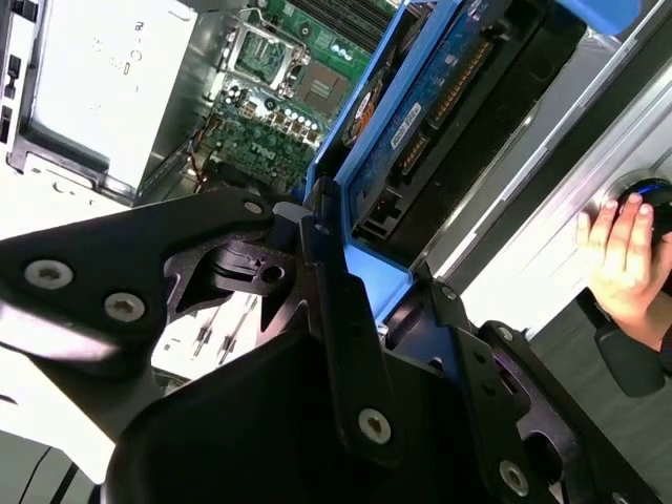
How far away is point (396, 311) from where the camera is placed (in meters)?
0.136

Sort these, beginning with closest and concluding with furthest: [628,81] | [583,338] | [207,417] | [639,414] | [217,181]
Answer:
[207,417], [628,81], [217,181], [583,338], [639,414]

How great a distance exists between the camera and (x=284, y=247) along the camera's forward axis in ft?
0.368

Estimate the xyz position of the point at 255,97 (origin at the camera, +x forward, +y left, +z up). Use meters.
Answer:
(0.402, 0.077, 0.148)

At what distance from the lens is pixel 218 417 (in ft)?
0.207

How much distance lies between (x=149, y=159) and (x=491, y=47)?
25.1 centimetres

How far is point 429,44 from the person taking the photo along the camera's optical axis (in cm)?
13.3

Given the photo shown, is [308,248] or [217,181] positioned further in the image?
[217,181]

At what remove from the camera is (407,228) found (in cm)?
13.9

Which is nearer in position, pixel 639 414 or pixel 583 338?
pixel 583 338

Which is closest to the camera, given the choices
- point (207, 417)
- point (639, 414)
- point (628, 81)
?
point (207, 417)

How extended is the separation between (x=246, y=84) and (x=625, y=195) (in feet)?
1.396

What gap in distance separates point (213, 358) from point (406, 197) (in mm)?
530

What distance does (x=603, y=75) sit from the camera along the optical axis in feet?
0.848

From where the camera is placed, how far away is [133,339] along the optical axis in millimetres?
64

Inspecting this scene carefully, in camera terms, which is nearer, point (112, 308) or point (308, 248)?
point (112, 308)

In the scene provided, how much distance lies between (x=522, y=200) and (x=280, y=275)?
23.9 cm

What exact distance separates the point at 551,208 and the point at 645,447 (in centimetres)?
228.2

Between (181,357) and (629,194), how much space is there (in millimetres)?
612

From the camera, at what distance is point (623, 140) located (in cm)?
45.2

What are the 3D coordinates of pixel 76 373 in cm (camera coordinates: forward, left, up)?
(6.5, 4.1, -1.9)

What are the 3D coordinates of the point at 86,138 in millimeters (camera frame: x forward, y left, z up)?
(282, 170, 77)

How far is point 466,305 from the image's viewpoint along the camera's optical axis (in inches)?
22.22
